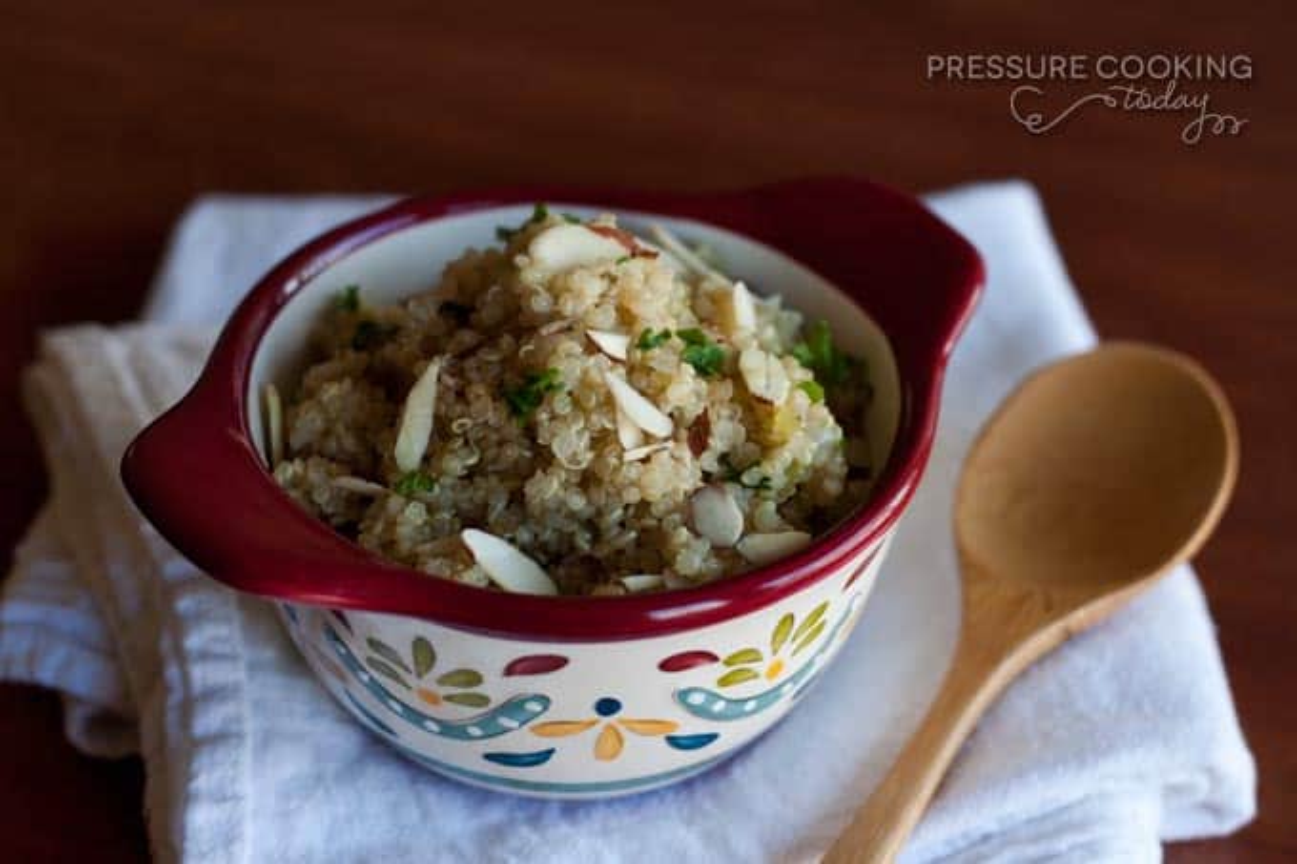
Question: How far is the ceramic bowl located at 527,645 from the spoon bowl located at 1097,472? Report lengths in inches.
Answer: 6.5 in

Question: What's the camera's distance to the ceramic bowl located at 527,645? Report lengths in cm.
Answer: 39.5 cm

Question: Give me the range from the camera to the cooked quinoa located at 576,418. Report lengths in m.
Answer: 0.413 m

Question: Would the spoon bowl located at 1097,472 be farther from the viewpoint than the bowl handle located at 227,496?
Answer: yes

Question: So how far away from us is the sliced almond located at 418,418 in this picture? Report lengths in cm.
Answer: 42.4 cm

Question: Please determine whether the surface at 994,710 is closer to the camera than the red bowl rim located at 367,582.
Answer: no

